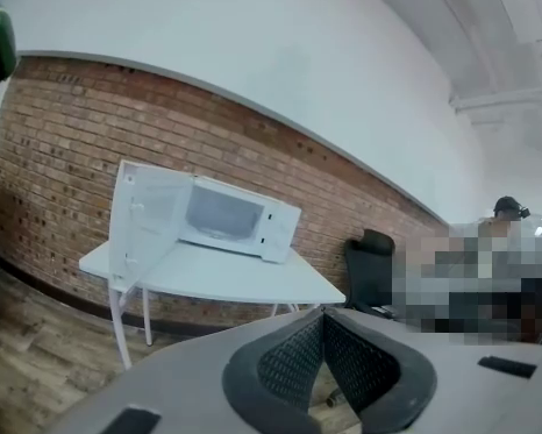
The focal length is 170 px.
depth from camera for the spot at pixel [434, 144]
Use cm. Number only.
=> 112.3
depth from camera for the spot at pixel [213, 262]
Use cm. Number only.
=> 59.4
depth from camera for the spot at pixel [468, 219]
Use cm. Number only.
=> 154.0
